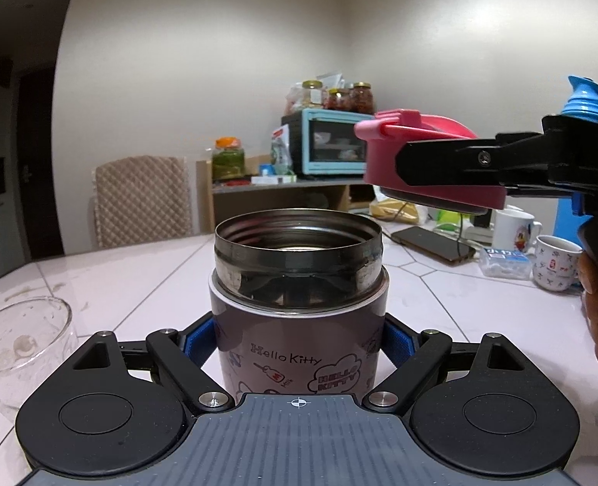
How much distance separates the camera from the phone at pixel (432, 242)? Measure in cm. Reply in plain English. It's about 48.5 cm away.
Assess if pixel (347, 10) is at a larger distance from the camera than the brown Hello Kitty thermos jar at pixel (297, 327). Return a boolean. true
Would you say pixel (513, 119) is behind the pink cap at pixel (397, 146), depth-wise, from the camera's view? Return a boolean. true
